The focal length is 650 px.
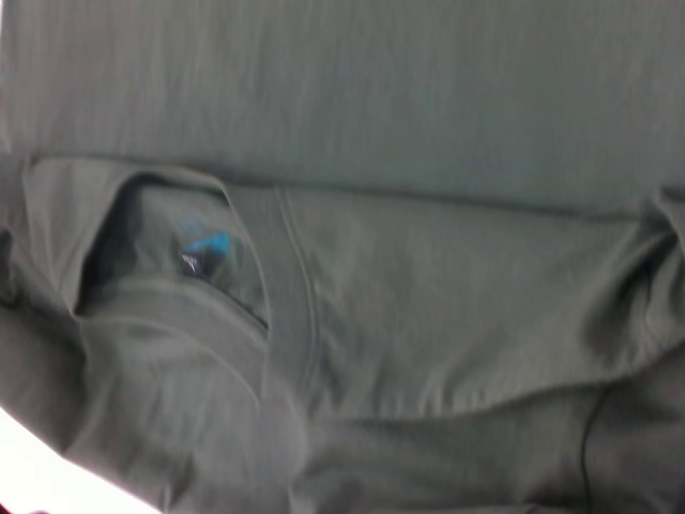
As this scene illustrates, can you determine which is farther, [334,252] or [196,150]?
[196,150]

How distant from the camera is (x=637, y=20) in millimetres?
210

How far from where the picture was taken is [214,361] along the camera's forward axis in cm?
34.0

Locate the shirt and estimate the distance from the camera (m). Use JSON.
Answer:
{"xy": [374, 87], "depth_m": 0.277}

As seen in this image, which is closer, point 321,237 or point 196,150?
point 321,237

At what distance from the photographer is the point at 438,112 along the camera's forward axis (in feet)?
0.84

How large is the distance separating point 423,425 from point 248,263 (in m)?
0.12

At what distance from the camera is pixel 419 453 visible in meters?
0.26

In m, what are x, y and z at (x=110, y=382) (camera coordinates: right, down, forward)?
(-0.146, 0.076, 0.400)

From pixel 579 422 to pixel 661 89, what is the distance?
4.39 inches

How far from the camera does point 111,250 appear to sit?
1.308 ft

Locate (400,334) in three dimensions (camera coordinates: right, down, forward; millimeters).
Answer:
(21, 31, 267)

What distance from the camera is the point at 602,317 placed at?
216 millimetres

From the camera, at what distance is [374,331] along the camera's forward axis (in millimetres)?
275

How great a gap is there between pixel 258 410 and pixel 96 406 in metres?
0.14

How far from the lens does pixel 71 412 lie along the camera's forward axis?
1.379 feet

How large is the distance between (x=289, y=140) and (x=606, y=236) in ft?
0.51
